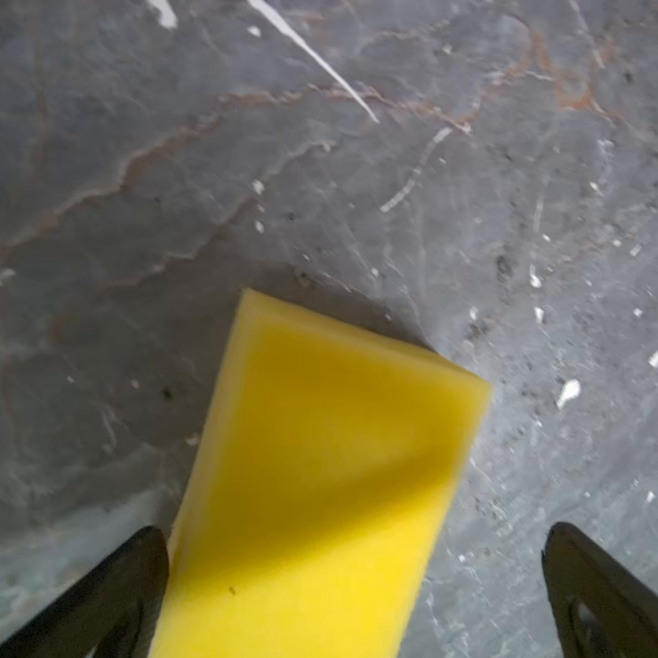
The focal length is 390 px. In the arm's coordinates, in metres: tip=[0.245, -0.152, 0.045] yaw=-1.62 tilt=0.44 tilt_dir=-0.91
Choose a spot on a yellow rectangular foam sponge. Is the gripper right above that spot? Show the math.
Yellow rectangular foam sponge: pixel (344, 418)
Spot straight below the gripper: (346, 540)
Gap right in the picture ≈ -0.001 m
Gap up in the picture ≈ 0.031 m
Picture right, in the arm's axes = (cos(yaw), sin(yaw)) = (cos(-1.62), sin(-1.62)) = (-0.049, -0.999)
Picture up, in the arm's axes = (-sin(yaw), cos(yaw)) = (0.999, -0.049)
Move = gap right * picture right + gap up * picture up = -0.001 * (-0.049, -0.999) + 0.031 * (0.999, -0.049) = (0.031, -0.001) m
Target = tip + move = (0.245, -0.152) + (0.031, -0.001) = (0.276, -0.153) m
Distance to move = sqrt(0.031^2 + (-0.001)^2) = 0.031 m
Lined up (within 0.02 m)? 0.031 >= 0.02, so no
